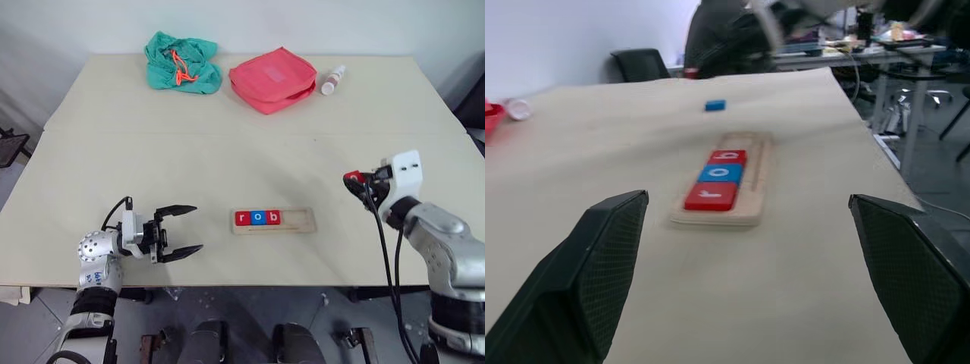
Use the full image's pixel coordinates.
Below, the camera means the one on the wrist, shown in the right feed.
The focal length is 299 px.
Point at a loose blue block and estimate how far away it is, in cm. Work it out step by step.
Location: (715, 104)
Edges: (704, 106), (726, 104)
Span in pixels = √((726 − 704)² + (106 − 104)²) = 22 px
Real span ≈ 3.0 cm
Distance from the camera = focal length × real span / span in pixels = 299 × 3.0 / 22 = 40.8 cm
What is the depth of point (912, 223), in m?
0.069
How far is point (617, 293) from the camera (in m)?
0.072
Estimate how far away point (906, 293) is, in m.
0.069
